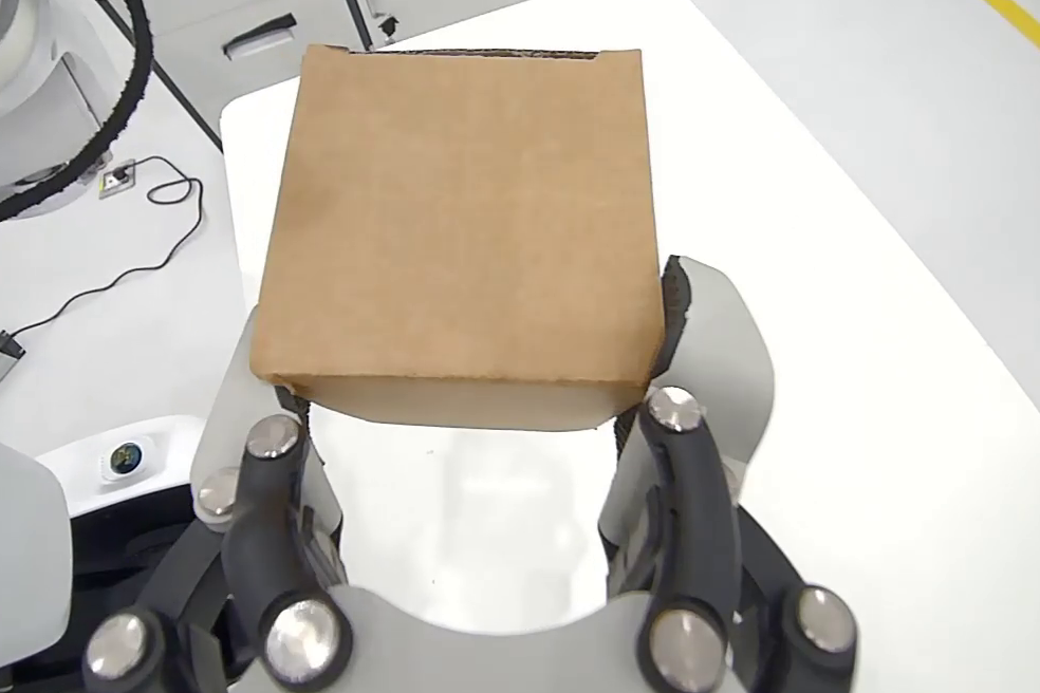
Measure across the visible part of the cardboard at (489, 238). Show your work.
Physical size ~ 7.7 cm
Opposite edges: (271, 236), (655, 241)
Apparent size = sqrt((655 - 271)**2 + (241 - 236)**2) = 384 px
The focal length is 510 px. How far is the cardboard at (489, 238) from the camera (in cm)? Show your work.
Depth = focal length * physical size / apparent size = 510 * 7.7 / 384 = 10.2 cm
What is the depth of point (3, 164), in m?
0.190
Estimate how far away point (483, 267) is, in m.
0.100
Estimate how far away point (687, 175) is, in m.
0.515
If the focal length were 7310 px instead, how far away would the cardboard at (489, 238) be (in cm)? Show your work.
Depth = focal length * physical size / apparent size = 7310 * 7.7 / 384 = 146.6 cm
